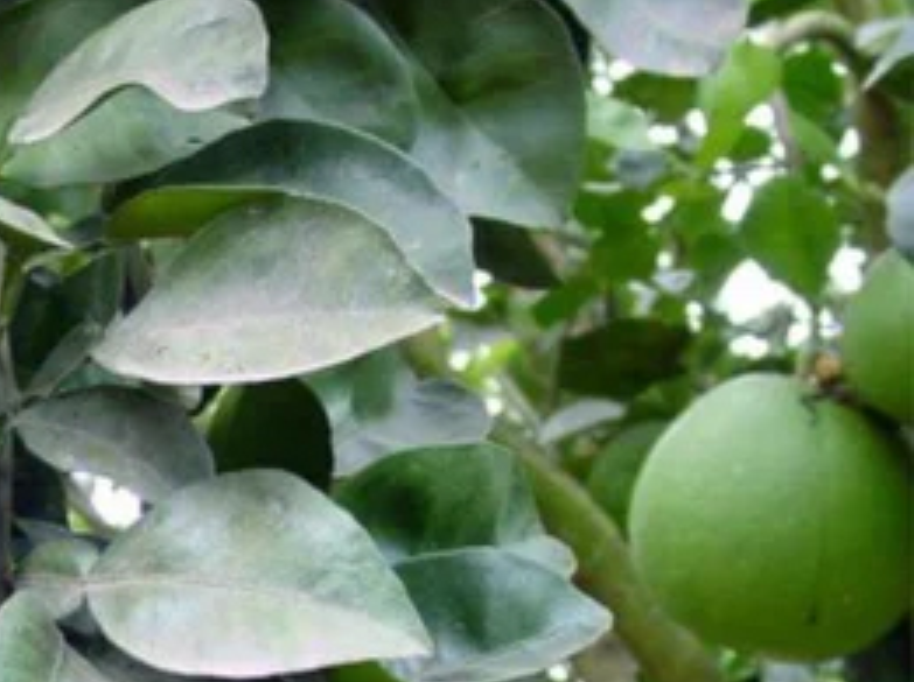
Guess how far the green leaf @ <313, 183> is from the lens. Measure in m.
0.958 m
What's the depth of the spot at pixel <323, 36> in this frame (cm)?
100.5 cm
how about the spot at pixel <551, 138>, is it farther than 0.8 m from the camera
yes
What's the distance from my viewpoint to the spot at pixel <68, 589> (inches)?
37.0 in
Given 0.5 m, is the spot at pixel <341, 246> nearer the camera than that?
no
